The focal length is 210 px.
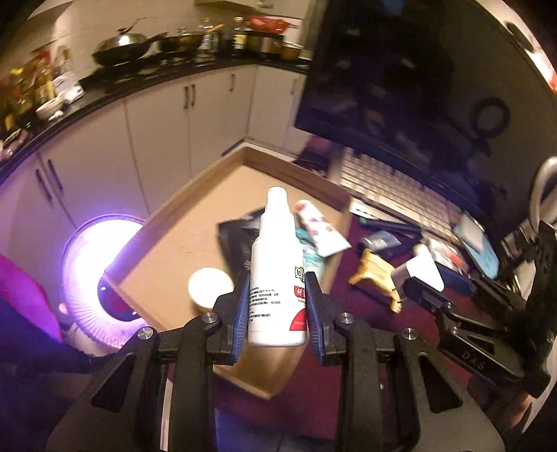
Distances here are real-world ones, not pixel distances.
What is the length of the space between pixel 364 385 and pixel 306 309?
56 millimetres

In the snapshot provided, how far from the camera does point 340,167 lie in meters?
0.39

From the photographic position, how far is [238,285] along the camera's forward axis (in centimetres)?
10.3

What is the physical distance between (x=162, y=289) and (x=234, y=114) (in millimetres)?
1473

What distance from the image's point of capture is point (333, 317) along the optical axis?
8.1 cm

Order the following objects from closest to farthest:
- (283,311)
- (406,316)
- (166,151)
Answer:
1. (283,311)
2. (406,316)
3. (166,151)

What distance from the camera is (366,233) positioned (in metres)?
0.33

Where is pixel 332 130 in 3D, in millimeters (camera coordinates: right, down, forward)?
(113, -193, 387)

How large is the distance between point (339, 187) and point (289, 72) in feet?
4.55

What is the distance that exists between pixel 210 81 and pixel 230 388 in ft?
4.16

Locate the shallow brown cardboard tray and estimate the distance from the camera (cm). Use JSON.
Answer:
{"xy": [181, 243], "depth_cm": 24.2}

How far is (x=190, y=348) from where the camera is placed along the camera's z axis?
61mm

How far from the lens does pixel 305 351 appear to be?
7.71 inches

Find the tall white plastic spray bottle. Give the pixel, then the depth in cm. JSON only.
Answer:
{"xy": [277, 275], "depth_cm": 10.4}

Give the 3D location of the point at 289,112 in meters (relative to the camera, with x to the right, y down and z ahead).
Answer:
(0.102, -0.885, 1.478)

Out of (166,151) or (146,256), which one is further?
(166,151)

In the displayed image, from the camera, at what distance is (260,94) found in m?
1.42

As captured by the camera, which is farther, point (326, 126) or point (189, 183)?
point (326, 126)

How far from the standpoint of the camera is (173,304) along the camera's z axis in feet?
0.64
